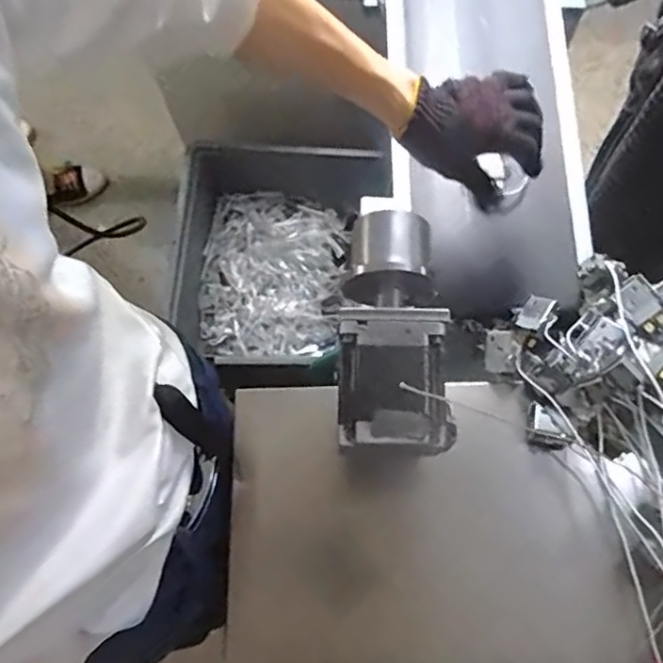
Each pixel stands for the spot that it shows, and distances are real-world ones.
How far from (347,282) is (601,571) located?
0.423 m

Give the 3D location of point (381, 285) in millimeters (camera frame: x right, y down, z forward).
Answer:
(45, -39, 536)

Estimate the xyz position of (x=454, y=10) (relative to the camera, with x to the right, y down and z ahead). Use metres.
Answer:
(0.179, -0.456, 0.899)

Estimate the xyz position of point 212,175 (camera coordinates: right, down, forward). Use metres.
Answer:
(-0.228, -0.301, 1.245)

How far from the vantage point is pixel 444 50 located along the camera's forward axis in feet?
2.882

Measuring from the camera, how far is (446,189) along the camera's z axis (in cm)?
79.5

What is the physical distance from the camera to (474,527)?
719 mm

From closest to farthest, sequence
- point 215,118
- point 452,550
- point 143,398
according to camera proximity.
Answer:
point 143,398 → point 452,550 → point 215,118

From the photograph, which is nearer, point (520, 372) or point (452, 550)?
point (520, 372)

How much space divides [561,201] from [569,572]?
1.498ft

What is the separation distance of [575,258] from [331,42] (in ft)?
1.293

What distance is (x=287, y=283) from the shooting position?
3.805 feet

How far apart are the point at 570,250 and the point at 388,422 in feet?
1.399

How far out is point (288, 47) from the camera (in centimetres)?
55.6

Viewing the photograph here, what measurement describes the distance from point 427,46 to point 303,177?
0.421 m

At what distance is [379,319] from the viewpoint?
0.490 m

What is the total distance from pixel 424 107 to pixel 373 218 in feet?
0.537

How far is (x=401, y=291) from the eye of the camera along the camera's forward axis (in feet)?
1.752

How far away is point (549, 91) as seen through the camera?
33.00 inches

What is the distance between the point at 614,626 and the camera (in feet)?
1.957

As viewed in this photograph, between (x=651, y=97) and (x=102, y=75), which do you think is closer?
(x=651, y=97)

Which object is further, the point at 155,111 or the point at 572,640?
the point at 155,111

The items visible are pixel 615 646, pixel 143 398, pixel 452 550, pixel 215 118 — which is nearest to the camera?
pixel 143 398
